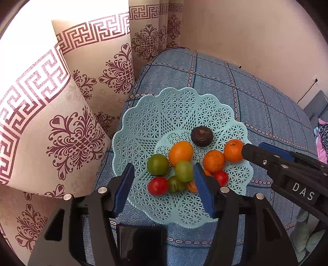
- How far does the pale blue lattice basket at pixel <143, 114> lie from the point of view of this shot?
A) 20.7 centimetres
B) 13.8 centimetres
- A) 20.7 centimetres
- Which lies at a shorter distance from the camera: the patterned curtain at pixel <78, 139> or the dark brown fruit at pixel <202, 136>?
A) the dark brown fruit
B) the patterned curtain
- B) the patterned curtain
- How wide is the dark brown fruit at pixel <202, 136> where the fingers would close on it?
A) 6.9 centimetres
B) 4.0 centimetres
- B) 4.0 centimetres
